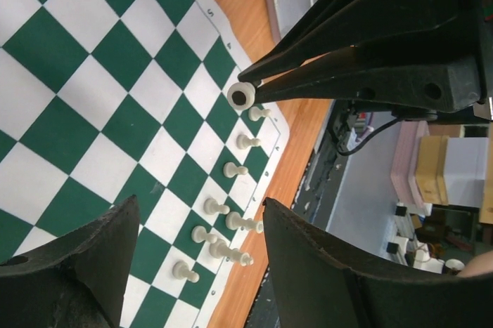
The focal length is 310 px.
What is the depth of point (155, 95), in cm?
24.3
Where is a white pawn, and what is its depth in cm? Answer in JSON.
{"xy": [182, 273], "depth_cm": 26.8}
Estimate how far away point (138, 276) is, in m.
0.245
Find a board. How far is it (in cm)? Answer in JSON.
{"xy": [68, 115], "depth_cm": 19.7}
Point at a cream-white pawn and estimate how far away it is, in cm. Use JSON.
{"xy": [232, 170], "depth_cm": 30.5}
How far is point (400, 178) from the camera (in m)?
0.747
